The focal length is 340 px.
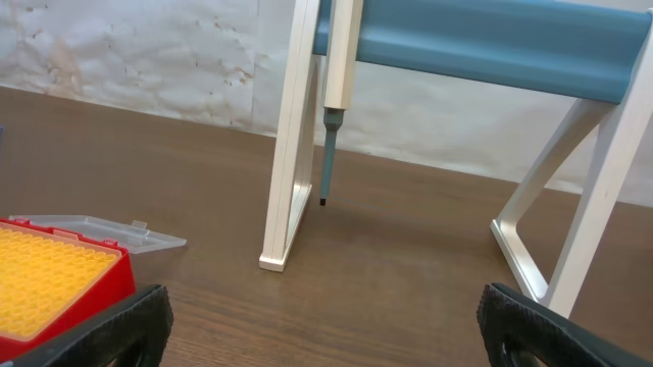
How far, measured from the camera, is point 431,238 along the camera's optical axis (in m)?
0.431

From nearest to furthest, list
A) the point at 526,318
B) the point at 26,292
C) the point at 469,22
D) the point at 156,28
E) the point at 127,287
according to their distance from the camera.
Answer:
1. the point at 526,318
2. the point at 26,292
3. the point at 127,287
4. the point at 469,22
5. the point at 156,28

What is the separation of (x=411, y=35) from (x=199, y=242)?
297mm

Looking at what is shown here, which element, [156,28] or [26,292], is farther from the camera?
[156,28]

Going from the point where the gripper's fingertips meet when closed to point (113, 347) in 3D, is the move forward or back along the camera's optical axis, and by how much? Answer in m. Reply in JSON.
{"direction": "back", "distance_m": 0.028}

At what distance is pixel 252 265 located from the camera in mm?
350

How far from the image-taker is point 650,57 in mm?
255

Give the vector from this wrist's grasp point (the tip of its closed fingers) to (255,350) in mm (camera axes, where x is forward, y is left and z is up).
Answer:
(170, 56, -103)

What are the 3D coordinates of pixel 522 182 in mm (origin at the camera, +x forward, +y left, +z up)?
(402, -241, 3)

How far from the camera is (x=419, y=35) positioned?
0.911 ft

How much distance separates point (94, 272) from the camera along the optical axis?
0.239 metres

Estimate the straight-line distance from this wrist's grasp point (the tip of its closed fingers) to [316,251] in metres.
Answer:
0.286

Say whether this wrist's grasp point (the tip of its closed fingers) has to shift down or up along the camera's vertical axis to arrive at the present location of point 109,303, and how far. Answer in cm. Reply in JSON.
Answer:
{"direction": "down", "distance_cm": 5.2}

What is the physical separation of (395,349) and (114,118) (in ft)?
2.061

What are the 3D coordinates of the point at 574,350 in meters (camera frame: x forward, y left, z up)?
(0.065, -0.049, -0.032)

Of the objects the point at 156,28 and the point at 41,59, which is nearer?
the point at 156,28

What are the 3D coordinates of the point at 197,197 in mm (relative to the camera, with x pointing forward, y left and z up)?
(444, 168, -15)

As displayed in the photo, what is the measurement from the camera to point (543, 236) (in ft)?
1.527

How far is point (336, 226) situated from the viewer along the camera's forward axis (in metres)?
0.427

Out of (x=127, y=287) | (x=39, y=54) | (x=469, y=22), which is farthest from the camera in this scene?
(x=39, y=54)

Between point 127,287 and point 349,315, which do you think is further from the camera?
point 349,315

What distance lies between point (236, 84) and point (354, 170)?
0.897ft

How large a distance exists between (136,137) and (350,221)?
0.402 m

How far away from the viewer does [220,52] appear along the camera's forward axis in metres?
0.597

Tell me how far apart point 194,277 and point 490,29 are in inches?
13.58

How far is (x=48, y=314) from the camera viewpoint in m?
0.205
